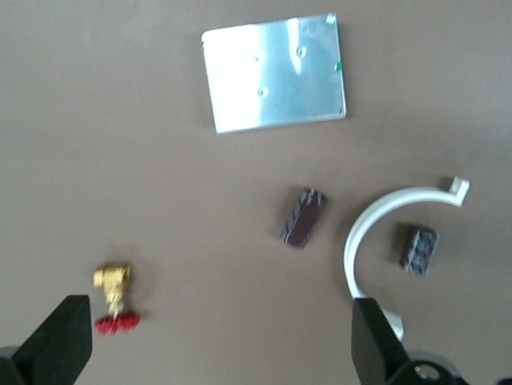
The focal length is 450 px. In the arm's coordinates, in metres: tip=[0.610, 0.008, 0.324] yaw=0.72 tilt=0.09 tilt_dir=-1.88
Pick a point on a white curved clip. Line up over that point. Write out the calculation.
White curved clip: at (414, 194)
Spot straight below the gripper: (263, 168)
Error right in the image ≈ 0.158 m
Error up in the image ≈ -0.024 m
Image right, in the arm's axes = (cos(yaw), sin(yaw)) = (cos(0.72), sin(0.72)) = (0.752, 0.659)
Image up, in the arm's axes = (-sin(yaw), cos(yaw)) = (-0.659, 0.752)
Move = error right × image right + error up × image up = 0.158 × (0.752, 0.659) + (-0.024) × (-0.659, 0.752) = (0.135, 0.086) m
New position = tip + move = (0.610, 0.008) + (0.135, 0.086) = (0.745, 0.094) m
Distance to move = √(0.135² + 0.086²) = 0.160 m
Lined up before moving (within 0.02 m)? 0.160 ≥ 0.02, so no
